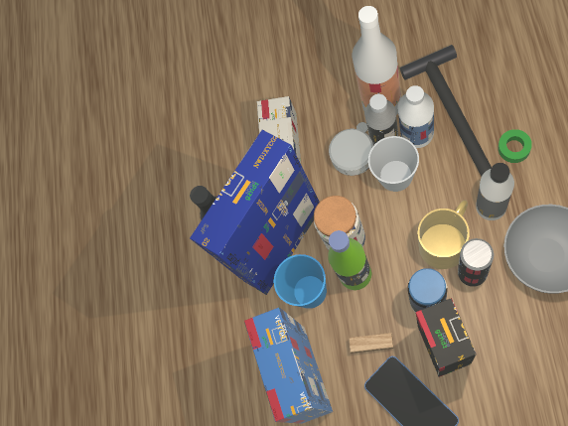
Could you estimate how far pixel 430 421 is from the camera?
3.666 feet

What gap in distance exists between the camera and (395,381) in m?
1.149

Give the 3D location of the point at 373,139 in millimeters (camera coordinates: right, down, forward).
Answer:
(169, -138, 1270)

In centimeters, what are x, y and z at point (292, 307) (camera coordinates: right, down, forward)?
(1.6, 17.2, 123.7)

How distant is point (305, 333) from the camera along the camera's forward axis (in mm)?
1203

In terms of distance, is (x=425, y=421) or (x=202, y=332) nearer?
(x=425, y=421)

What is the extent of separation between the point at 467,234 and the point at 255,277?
0.366 meters

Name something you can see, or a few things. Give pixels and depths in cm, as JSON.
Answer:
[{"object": "phone", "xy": [411, 403], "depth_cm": 113.3}, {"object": "box", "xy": [445, 337], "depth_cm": 100.7}, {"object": "jar", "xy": [426, 289], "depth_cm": 107.2}]

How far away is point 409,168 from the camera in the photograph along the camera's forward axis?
1.266 metres

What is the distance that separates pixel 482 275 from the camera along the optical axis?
1.098 metres

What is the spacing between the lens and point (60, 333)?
4.319 ft

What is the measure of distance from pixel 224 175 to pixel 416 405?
56.7cm

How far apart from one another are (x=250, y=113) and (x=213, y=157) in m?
0.116

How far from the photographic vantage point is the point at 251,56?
4.653 ft

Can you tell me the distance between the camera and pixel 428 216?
3.794ft

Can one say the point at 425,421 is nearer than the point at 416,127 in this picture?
Yes

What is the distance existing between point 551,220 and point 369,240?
1.068 ft

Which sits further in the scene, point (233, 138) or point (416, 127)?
point (233, 138)
